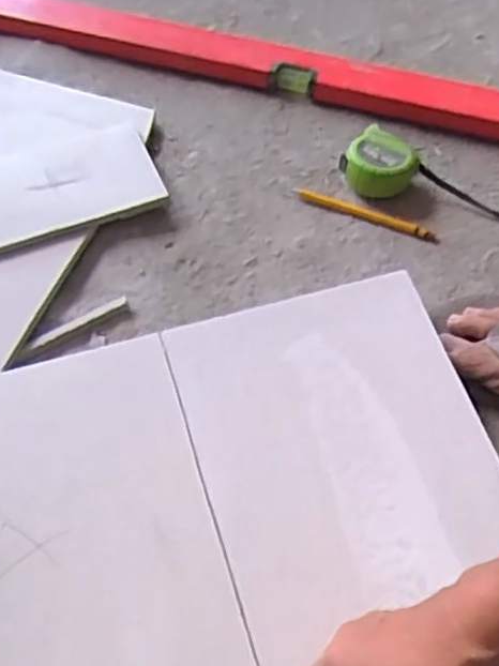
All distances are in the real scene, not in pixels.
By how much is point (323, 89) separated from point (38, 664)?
608 millimetres

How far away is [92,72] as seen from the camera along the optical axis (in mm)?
805

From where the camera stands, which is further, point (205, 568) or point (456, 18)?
point (456, 18)

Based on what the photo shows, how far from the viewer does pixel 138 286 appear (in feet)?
2.17

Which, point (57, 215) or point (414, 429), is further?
point (57, 215)

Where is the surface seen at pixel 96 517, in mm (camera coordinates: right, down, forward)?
(-110, 134, 489)

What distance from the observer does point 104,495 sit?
1.641ft

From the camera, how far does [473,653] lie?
0.34 m

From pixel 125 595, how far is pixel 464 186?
50.6 centimetres

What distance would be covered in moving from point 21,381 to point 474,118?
1.677 ft

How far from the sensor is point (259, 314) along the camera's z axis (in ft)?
1.94

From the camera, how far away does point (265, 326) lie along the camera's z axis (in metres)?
0.58

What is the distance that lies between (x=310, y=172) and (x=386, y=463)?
1.083 feet

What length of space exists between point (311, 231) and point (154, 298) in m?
0.16

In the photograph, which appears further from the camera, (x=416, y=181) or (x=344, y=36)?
(x=344, y=36)

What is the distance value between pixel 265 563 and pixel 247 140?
45.1cm

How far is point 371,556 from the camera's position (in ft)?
1.57

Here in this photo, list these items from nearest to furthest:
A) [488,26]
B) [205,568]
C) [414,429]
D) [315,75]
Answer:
[205,568] < [414,429] < [315,75] < [488,26]

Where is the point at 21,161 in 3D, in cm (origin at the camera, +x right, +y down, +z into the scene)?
(-22.3, -16.3, 71.2)

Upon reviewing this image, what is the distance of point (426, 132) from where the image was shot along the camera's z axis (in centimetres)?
75.9

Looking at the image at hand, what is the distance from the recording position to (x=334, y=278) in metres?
0.67

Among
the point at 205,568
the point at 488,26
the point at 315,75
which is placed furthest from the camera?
the point at 488,26

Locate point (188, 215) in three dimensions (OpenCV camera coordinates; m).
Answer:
(-0.060, -0.108, 0.706)
